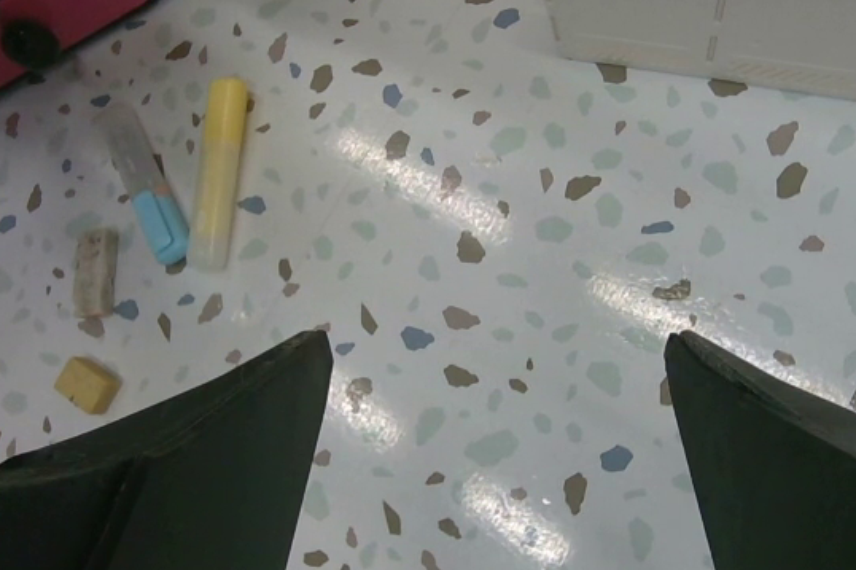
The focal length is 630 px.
Q: Suppose the blue cap near (x=164, y=228) gets bumped rightward in the photo. Does that move it toward the centre?
A: yes
Q: Cutting away the image from the bottom up, is the blue cap near (x=164, y=228) gone before the yellow eraser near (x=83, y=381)?
A: no
Q: If you pan a magnifier upward starting at the photo's bottom edge, which of the blue cap near (x=164, y=228) or the yellow eraser does it pass over first?
A: the yellow eraser
